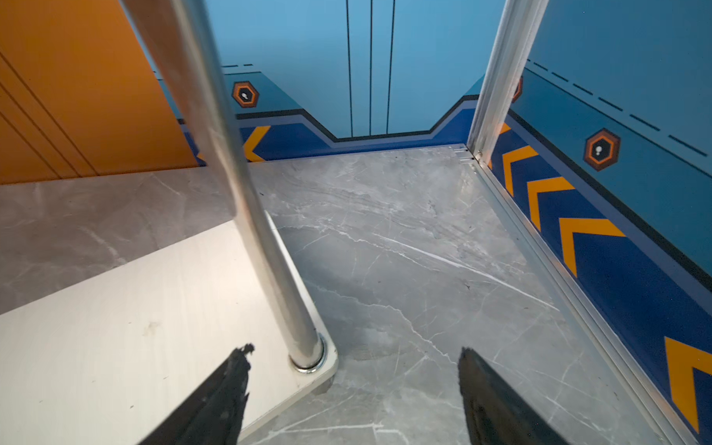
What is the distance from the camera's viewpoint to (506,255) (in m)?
0.350

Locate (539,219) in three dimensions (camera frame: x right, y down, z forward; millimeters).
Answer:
(301, -5, 433)

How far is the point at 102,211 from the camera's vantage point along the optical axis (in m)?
0.426

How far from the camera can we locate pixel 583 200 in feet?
1.149

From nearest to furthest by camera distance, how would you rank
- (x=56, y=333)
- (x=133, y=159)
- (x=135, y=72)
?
(x=56, y=333) < (x=135, y=72) < (x=133, y=159)

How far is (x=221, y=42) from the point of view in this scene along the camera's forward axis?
0.400m

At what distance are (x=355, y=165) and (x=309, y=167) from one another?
87 millimetres

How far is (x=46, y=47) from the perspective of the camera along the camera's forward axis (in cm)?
37.8

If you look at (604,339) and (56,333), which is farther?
(604,339)

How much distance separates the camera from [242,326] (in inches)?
9.03

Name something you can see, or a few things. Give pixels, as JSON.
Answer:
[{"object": "chrome leg", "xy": [271, 271]}]

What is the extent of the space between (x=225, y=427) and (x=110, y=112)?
1.937 ft

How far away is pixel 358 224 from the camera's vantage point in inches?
15.48

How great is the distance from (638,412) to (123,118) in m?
0.778

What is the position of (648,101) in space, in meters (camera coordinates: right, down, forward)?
(0.302, -0.117, 0.270)

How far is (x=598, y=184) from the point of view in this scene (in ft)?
1.080

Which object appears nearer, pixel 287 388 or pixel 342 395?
pixel 287 388

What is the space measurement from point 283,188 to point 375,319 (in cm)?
26.6
